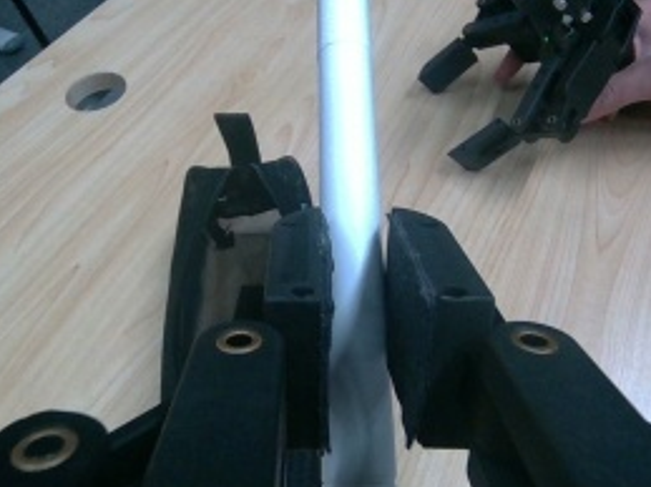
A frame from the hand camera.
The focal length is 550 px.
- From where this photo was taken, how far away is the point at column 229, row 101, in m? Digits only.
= 0.420
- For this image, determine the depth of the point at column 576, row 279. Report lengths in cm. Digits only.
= 31.8
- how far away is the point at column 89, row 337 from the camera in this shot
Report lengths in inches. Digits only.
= 12.0
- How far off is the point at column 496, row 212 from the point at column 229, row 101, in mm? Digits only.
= 216
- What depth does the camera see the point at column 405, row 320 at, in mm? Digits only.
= 89
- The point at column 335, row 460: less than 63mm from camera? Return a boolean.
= false
